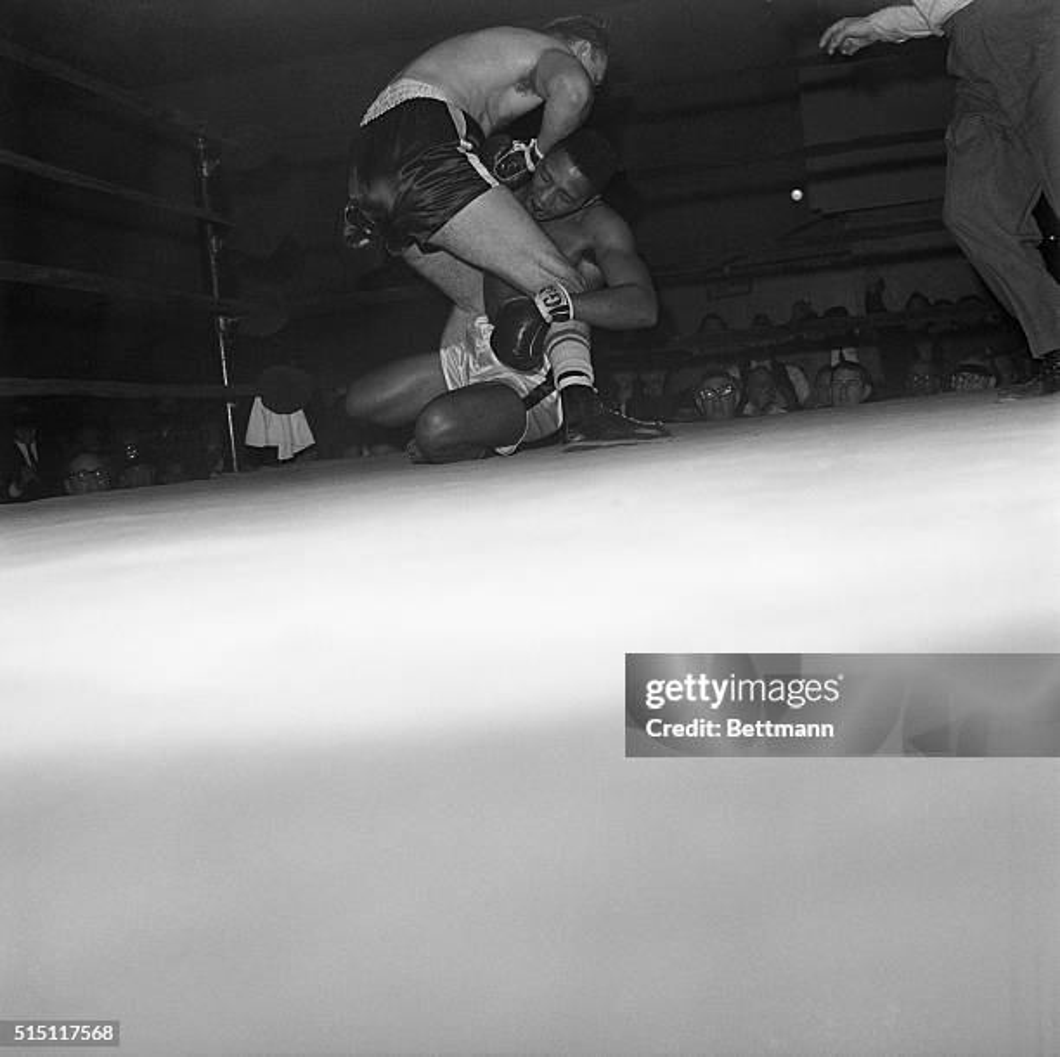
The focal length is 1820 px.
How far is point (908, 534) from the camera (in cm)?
339.5
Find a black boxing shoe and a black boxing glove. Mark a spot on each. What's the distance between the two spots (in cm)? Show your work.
Black boxing shoe: pixel (601, 423), depth ≈ 479.3 cm
Black boxing glove: pixel (527, 326), depth ≈ 479.8 cm
Difference across the image ≈ 32.2 cm
Depth difference = 479.8 − 479.3 = 0.5 cm
Total distance = √(difference across the image² + depth difference²) = √(32.2² + 0.5²) = 32.2 cm
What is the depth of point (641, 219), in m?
5.78
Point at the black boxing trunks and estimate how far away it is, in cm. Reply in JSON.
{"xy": [413, 168], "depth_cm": 497.0}
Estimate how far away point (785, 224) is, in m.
5.49
